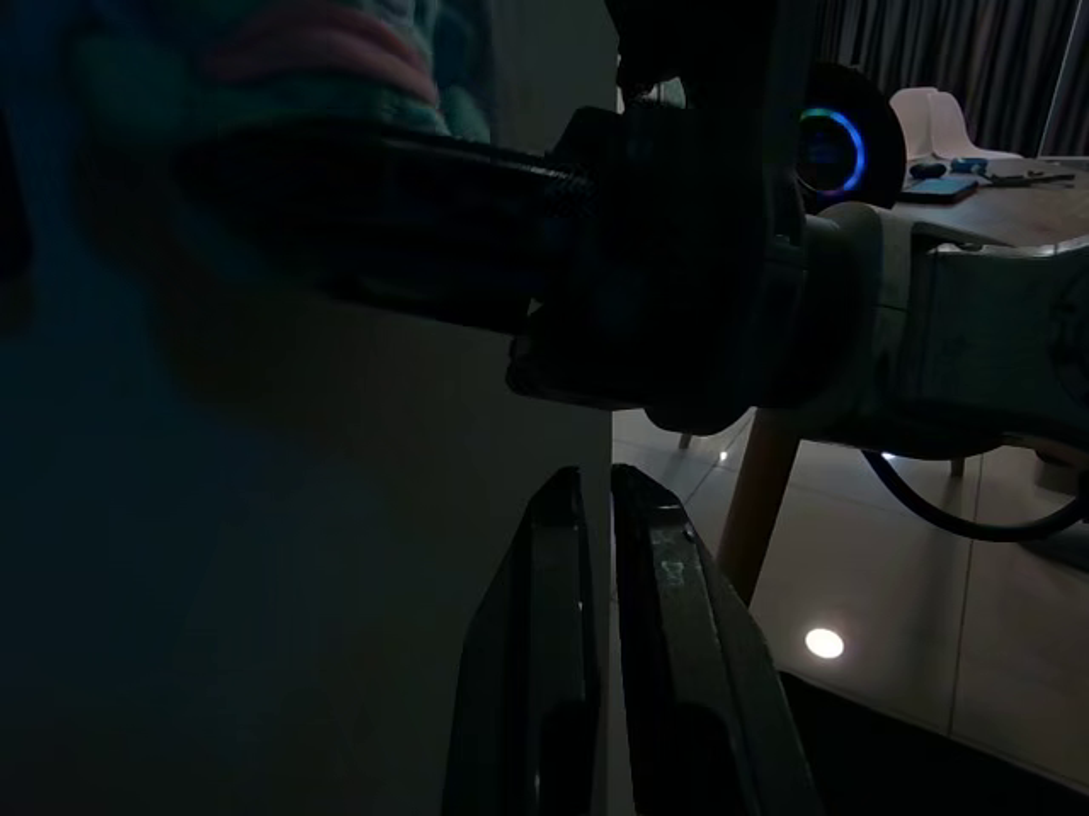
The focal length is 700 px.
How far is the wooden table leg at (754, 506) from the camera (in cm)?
68.5
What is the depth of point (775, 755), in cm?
6.6
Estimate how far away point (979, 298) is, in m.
0.155
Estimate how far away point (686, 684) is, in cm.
6.8
